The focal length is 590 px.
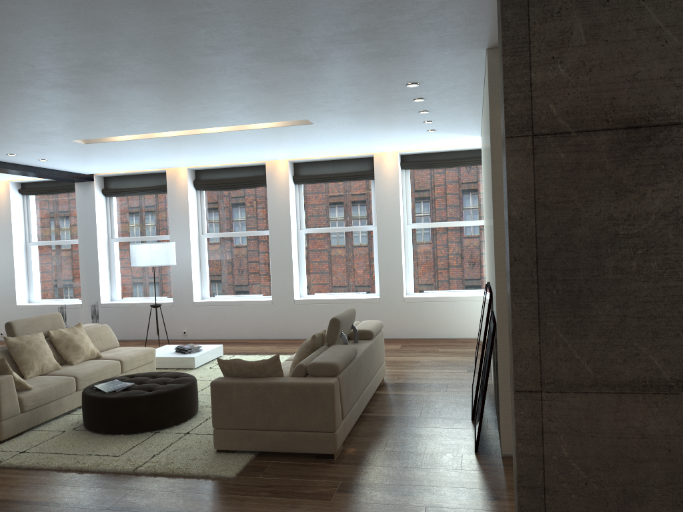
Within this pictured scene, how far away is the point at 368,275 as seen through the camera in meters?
9.98

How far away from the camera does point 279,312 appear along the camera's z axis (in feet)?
32.8

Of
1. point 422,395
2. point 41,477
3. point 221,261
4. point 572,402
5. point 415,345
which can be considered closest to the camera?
point 572,402

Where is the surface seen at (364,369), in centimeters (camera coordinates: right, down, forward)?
(22, 107, 562)

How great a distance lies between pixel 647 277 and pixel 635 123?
582 millimetres

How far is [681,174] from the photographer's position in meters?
2.20

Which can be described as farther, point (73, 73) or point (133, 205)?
point (133, 205)

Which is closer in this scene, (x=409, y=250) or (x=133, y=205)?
(x=409, y=250)

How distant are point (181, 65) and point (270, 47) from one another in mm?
780

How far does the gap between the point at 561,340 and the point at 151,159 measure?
25.8ft

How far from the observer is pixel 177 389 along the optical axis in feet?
17.8

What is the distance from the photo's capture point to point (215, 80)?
4824mm

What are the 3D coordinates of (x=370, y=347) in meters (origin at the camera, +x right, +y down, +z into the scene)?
(0.29, 0.92, 5.98)

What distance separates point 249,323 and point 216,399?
5.53m

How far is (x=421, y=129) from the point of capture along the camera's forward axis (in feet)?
24.4

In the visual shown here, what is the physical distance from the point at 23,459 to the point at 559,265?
4.44m

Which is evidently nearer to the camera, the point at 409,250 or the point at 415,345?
the point at 415,345

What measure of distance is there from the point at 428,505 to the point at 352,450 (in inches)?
43.4

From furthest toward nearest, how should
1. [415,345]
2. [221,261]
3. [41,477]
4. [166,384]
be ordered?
[221,261] → [415,345] → [166,384] → [41,477]

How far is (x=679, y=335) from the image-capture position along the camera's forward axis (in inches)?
87.3

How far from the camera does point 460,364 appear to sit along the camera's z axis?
7.53m

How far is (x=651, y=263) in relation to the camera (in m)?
2.23

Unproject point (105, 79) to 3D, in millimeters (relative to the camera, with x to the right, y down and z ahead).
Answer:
(-1853, -1392, 4649)
